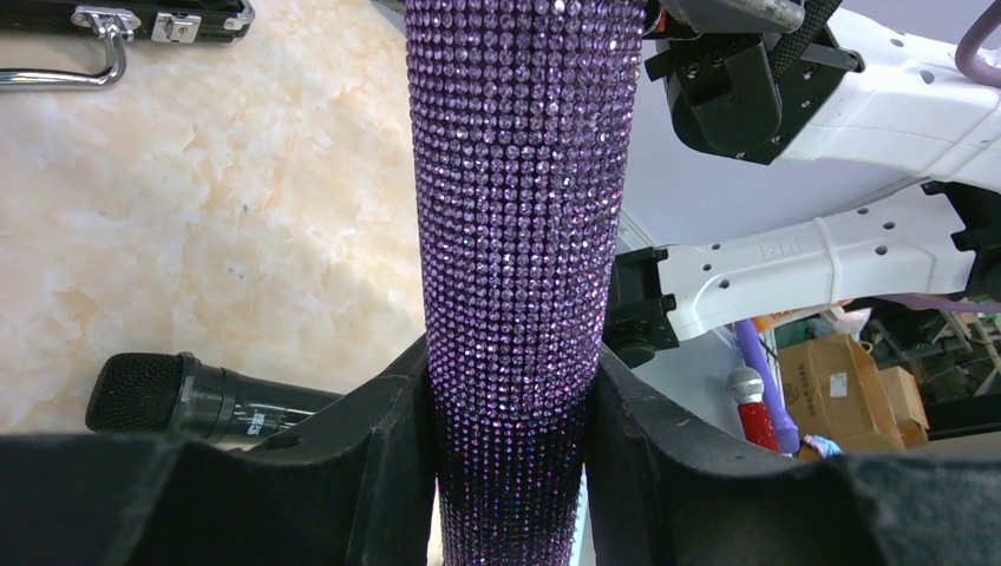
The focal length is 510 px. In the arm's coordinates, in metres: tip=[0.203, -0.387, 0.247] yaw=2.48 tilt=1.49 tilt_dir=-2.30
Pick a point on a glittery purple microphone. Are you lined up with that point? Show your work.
Glittery purple microphone: at (523, 65)
Going straight down, the gripper lands at: (252, 483)
Offset right in the image ≈ -0.059 m, ignoring height (the point only appears right of the landing spot because of the viewpoint)
Offset up in the image ≈ -0.001 m
Image right, in the arm's axes = (cos(yaw), sin(yaw)) = (cos(2.48), sin(2.48)) = (-0.789, 0.614)
Image up, in the arm's axes = (-sin(yaw), cos(yaw)) = (-0.614, -0.789)
Move = offset right × image right + offset up × image up = -0.059 × (-0.789, 0.614) + (-0.001) × (-0.614, -0.789) = (0.047, -0.035) m
Target = tip + move = (0.203, -0.387) + (0.047, -0.035) = (0.250, -0.422) m
Distance to move = √(0.047² + (-0.035)²) = 0.059 m
Lined up (within 0.02 m)? 0.059 ≥ 0.02, so no
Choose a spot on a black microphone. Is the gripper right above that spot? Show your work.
Black microphone: at (157, 394)
Going straight down, the gripper lands at: (252, 483)
Offset right in the image ≈ -0.067 m
Offset up in the image ≈ 0.024 m
Image right, in the arm's axes = (cos(yaw), sin(yaw)) = (cos(2.48), sin(2.48)) = (-0.789, 0.614)
Image up, in the arm's axes = (-sin(yaw), cos(yaw)) = (-0.614, -0.789)
Move = offset right × image right + offset up × image up = -0.067 × (-0.789, 0.614) + 0.024 × (-0.614, -0.789) = (0.038, -0.060) m
Target = tip + move = (0.203, -0.387) + (0.038, -0.060) = (0.241, -0.447) m
Distance to move = √(0.038² + (-0.060)²) = 0.071 m
Lined up (within 0.02 m)? 0.071 ≥ 0.02, so no
